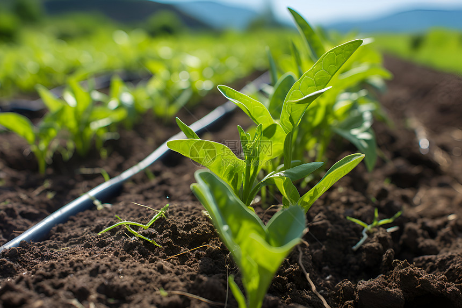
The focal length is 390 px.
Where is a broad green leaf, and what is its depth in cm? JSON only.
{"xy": [315, 82], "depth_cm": 29.5}
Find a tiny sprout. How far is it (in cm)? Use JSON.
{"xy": [144, 226], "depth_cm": 30.9}
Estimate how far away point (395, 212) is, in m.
0.430
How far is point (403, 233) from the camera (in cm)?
40.5
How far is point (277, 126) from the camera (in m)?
0.308
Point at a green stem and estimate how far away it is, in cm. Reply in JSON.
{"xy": [246, 181], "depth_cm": 32.6}
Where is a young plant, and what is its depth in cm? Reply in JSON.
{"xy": [254, 165], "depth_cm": 31.7}
